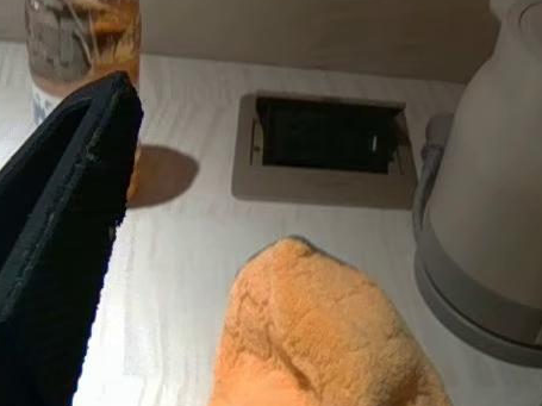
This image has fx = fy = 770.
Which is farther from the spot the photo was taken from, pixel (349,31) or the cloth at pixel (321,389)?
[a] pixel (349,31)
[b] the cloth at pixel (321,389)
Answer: a
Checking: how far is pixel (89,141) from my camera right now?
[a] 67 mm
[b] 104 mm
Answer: b
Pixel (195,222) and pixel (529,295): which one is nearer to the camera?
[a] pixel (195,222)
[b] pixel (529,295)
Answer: b
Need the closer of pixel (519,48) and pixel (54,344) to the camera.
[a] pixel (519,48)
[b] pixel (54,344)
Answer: b
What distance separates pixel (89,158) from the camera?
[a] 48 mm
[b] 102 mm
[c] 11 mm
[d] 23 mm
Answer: b
